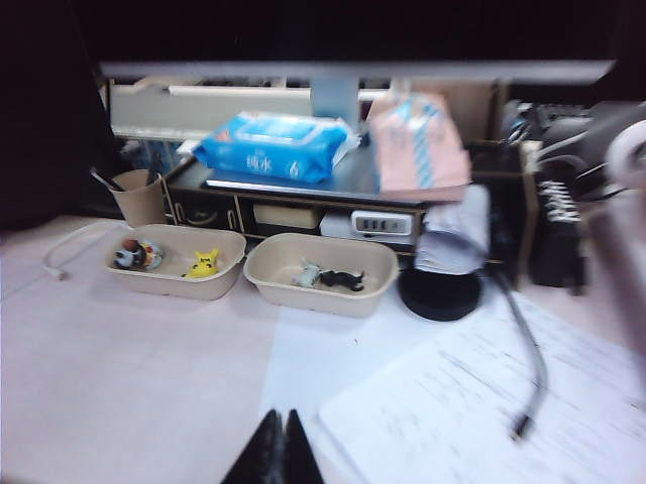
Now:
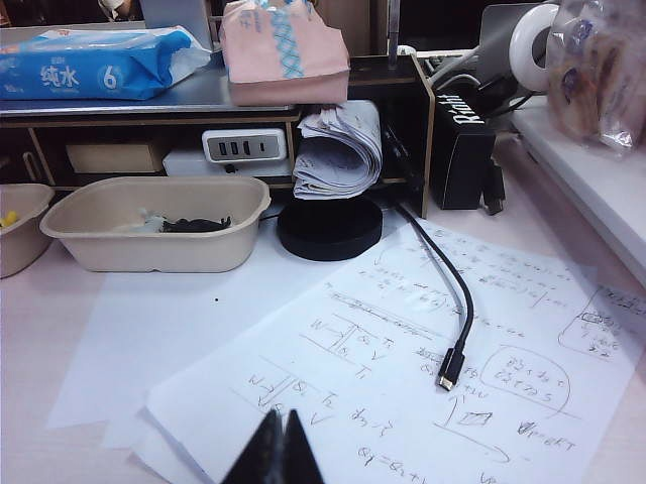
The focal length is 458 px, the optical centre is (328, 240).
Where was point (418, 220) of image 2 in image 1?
[512, 292]
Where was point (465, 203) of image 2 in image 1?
[554, 283]
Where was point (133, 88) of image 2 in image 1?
[309, 177]
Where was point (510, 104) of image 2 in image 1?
[606, 190]
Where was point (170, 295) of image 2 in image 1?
[324, 332]
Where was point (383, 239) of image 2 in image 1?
[481, 307]
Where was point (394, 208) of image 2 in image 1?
[493, 277]
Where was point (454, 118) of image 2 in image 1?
[549, 214]
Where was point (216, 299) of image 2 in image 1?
[355, 340]
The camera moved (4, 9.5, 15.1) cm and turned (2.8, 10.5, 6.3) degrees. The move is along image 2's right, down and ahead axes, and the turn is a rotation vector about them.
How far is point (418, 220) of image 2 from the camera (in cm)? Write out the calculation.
Same point in image 1: (512, 292)
Lens distortion: small
Corrected for the turn = (512, 292) rotated by (-2.8, -10.5, -6.3) degrees = (427, 296)
Shift in y = 296 - 220 = 76 px
Pixels from centre = 296 - 240 = 56 px
Depth = (focal length * move down - pixels from centre * move ahead) / shift = (458 * 9.5 - 56 * 15.1) / 76 = (4351 - 845.6) / 76 = 3505.4 / 76 = 46.1 cm
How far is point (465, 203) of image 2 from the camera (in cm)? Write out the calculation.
Same point in image 1: (554, 283)
Lens distortion: small
Corrected for the turn = (554, 283) rotated by (-2.8, -10.5, -6.3) degrees = (462, 283)
Shift in y = 283 - 203 = 80 px
Pixels from centre = 283 - 240 = 43 px
Depth = (focal length * move down - pixels from centre * move ahead) / shift = (458 * 9.5 - 43 * 15.1) / 80 = (4351 - 649.3) / 80 = 3701.7 / 80 = 46.3 cm
